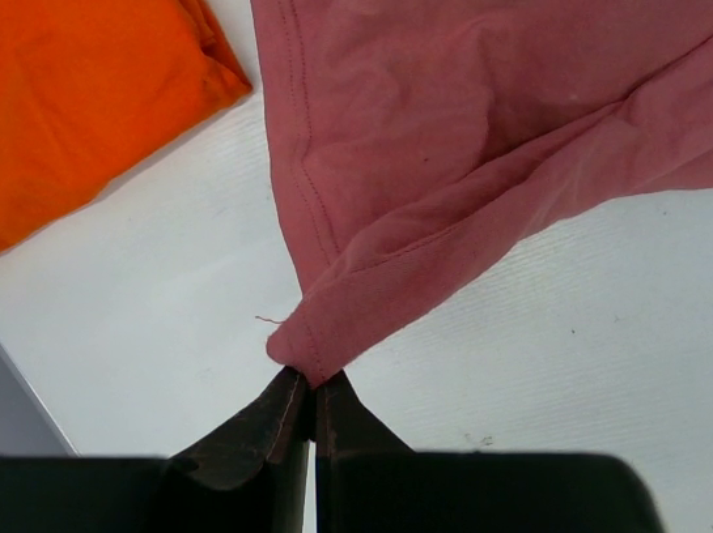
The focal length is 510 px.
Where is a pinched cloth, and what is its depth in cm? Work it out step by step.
Position in the image: (445, 160)
Edge pixels: (272, 188), (704, 188)
Size in pixels = 704 - 272 = 432 px
Real size ≈ 20.0 cm
Distance from the camera = focal length × real size / size in pixels = 510 × 20.0 / 432 = 23.6 cm
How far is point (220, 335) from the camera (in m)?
0.32
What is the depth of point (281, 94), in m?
0.24
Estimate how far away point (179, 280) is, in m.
0.30
